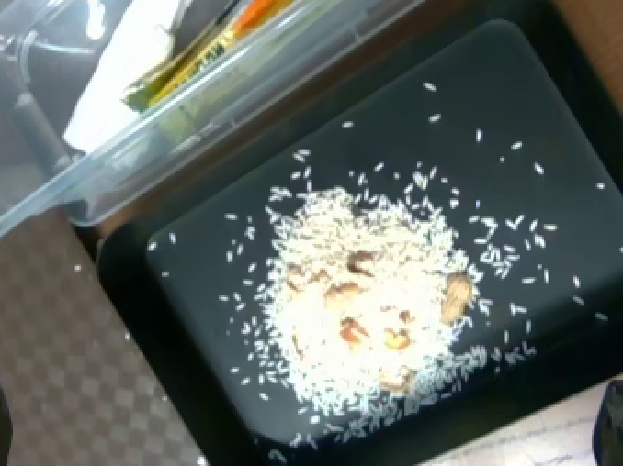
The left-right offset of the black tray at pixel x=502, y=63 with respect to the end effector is 10 centimetres to the right.
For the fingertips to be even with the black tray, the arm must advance 24 centimetres.
